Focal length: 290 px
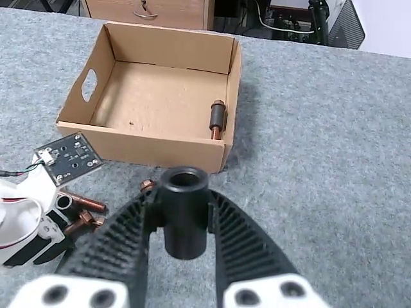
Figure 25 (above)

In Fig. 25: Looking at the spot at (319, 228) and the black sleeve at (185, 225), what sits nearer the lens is the black sleeve at (185, 225).
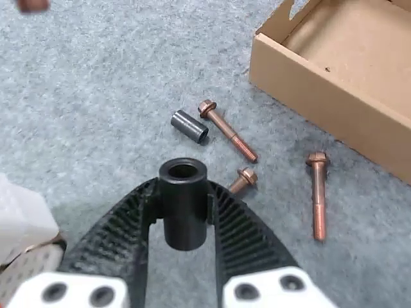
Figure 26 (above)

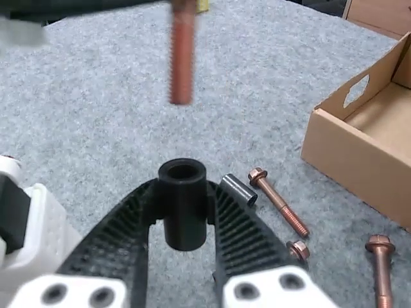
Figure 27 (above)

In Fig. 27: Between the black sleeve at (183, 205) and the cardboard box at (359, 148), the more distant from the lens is the cardboard box.
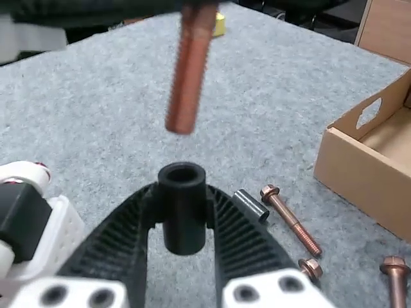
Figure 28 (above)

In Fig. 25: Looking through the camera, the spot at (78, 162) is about 243 millimeters away.
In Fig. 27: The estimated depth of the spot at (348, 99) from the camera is 343 millimeters.
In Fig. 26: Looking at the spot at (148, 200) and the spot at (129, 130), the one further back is the spot at (129, 130).
